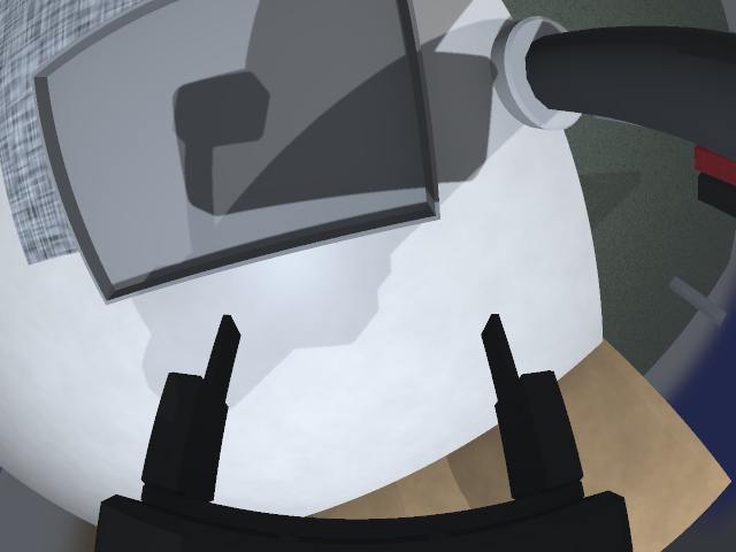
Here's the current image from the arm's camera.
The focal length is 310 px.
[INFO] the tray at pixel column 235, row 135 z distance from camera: 162 millimeters
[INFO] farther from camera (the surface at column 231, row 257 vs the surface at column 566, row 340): the surface at column 566, row 340
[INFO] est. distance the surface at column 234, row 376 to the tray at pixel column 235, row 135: 204 millimeters
